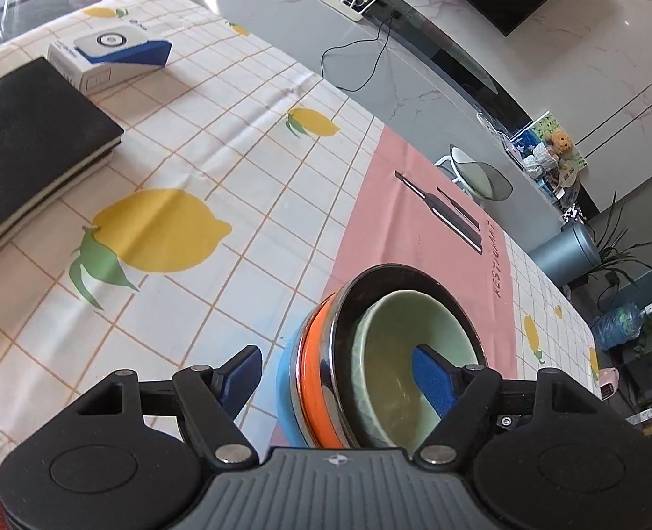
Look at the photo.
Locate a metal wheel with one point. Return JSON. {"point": null}
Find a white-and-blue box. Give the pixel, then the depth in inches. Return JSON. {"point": [111, 55], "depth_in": 9}
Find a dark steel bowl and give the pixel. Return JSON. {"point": [410, 280]}
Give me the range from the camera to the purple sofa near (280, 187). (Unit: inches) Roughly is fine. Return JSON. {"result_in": null}
